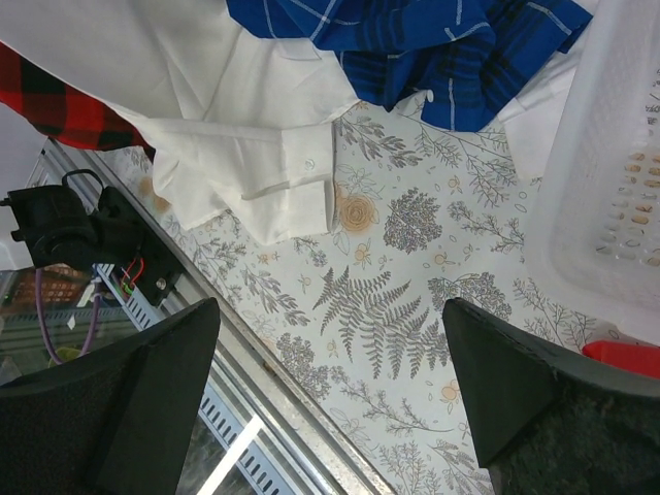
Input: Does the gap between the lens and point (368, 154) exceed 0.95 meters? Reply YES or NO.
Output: NO.
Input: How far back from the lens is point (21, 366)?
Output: 71 centimeters.
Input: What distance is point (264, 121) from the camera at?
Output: 44 centimeters.
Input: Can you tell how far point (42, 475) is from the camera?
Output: 6 centimeters.
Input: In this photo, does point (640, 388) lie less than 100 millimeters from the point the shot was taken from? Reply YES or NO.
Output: YES.
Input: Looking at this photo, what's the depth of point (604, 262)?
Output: 32 centimeters.
